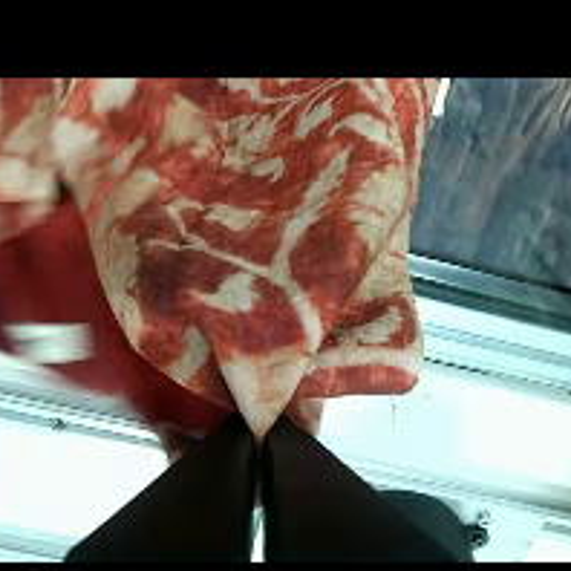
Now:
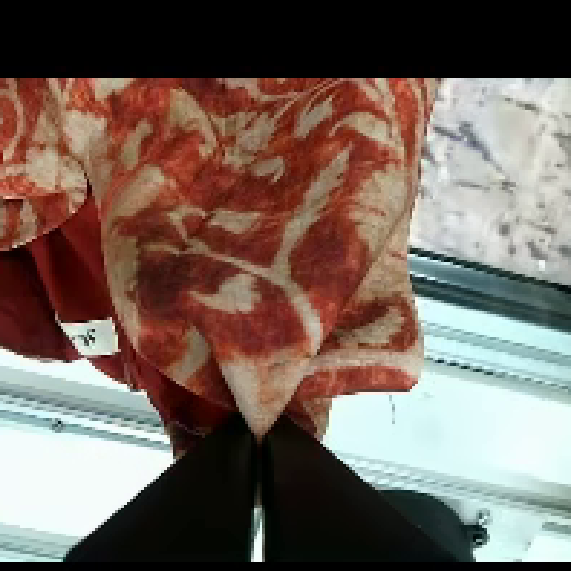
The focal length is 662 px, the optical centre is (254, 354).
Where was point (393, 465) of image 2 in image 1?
[391, 466]
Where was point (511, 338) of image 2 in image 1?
[507, 338]
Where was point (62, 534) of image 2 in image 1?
[61, 535]
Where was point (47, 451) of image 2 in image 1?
[49, 451]
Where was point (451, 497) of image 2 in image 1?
[449, 497]
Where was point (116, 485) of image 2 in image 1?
[117, 486]
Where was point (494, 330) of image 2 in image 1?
[491, 330]
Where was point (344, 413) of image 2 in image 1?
[344, 413]
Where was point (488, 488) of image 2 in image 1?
[483, 488]
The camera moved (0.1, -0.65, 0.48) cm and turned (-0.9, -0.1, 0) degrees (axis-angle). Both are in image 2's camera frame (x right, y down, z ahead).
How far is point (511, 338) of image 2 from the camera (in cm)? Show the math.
In image 1: (507, 338)
Lens distortion: small
Corrected for the turn = (507, 338) rotated by (0.9, 0.1, 0) degrees = (508, 328)
Disparity in y = 328 - 338 = -10 px
Pixels from centre = 328 - 354 = -26 px
Depth = (focal length * move down - pixels from centre * move ahead) / disparity = (662 * (-0.65) - (-26) * 0.48) / (-10) = (-430.3 - (-12.48)) / (-10) = -417.82 / (-10) = 41.8 cm
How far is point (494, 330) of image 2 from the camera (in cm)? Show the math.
In image 1: (491, 330)
Lens distortion: small
Corrected for the turn = (491, 330) rotated by (0.9, 0.1, 0) degrees = (492, 320)
Disparity in y = 320 - 330 = -10 px
Pixels from centre = 320 - 354 = -34 px
Depth = (focal length * move down - pixels from centre * move ahead) / disparity = (662 * (-0.65) - (-34) * 0.48) / (-10) = (-430.3 - (-16.32)) / (-10) = -413.98 / (-10) = 41.4 cm
